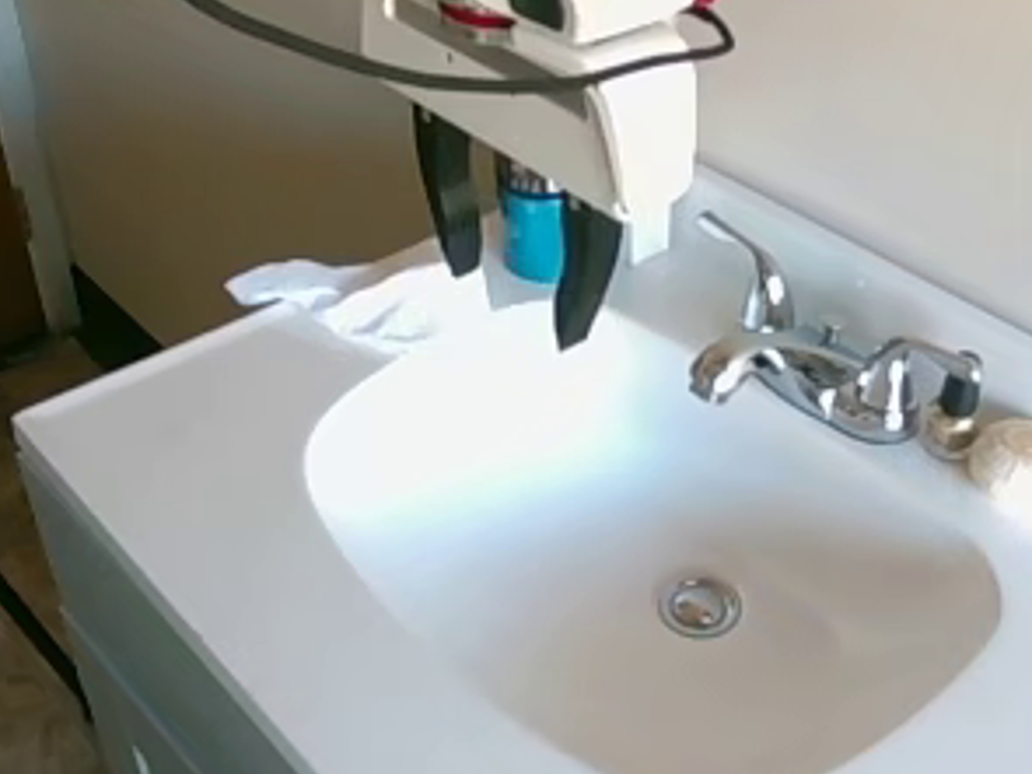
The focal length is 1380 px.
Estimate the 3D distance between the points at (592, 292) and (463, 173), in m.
0.096
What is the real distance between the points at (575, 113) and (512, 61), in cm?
4.5
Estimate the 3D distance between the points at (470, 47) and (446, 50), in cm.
1.7
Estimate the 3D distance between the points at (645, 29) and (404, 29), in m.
0.146
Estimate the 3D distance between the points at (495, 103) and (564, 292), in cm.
9.2
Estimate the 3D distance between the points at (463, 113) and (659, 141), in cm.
11.7
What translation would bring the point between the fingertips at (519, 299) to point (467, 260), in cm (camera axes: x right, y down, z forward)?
-2.9, -2.0, 1.9
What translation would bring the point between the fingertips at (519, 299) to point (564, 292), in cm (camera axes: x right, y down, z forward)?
2.6, -0.3, -5.3
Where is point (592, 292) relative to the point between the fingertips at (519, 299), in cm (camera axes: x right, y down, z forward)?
3.9, -0.3, -4.7
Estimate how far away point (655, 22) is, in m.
0.546
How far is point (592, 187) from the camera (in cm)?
57.8
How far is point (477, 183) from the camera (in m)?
0.691
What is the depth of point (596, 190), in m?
0.577
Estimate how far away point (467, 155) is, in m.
0.679
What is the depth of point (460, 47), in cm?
61.7
